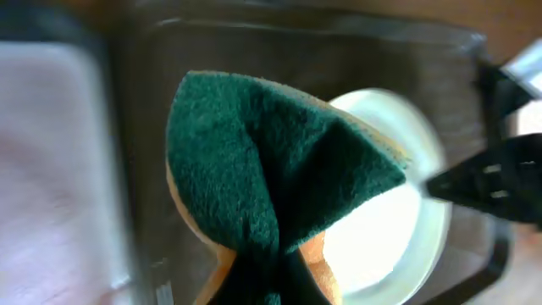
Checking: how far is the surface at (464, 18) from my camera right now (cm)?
33.5 centimetres
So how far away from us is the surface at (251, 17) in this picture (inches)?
8.1 inches
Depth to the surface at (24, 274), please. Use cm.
14.1 centimetres
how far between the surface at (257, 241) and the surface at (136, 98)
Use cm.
13.4 centimetres
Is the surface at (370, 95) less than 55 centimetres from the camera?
Yes
